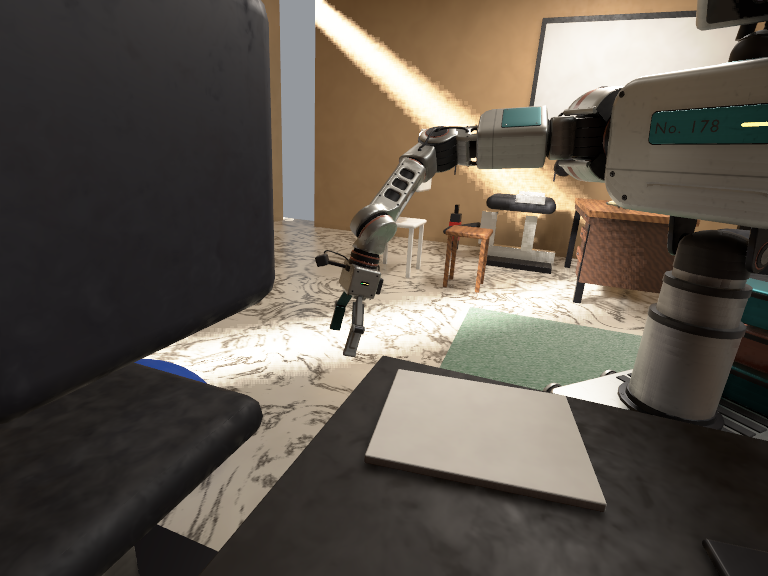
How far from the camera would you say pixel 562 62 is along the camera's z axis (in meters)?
4.514

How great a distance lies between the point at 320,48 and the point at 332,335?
4.607 m

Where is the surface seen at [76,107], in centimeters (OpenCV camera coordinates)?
(-28.5, -16.7, 37.7)

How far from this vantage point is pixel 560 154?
37.57 inches

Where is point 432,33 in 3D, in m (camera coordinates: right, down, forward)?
(0.587, -3.081, 4.923)

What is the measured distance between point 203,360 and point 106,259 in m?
1.838

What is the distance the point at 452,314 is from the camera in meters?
2.945

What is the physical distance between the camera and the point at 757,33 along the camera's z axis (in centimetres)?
64.9

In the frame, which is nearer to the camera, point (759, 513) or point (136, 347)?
point (759, 513)

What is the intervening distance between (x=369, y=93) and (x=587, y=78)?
2605mm

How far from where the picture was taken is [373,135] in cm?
550.3

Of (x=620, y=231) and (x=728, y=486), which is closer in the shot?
(x=728, y=486)

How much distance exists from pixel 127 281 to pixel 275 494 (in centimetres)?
28.5

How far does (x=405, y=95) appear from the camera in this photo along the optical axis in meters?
5.222

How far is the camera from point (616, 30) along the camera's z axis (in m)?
4.276

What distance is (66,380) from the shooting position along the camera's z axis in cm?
41.1

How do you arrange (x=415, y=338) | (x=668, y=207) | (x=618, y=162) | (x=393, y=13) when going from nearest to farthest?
(x=668, y=207)
(x=618, y=162)
(x=415, y=338)
(x=393, y=13)

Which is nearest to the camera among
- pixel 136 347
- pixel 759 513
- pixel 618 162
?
pixel 759 513

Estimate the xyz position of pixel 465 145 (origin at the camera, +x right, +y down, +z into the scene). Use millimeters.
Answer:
(199, -349, 995)

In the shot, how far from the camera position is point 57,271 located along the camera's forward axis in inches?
15.09

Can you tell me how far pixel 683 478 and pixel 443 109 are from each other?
5.315m

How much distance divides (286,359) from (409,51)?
4.495 m

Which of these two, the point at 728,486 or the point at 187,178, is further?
the point at 187,178
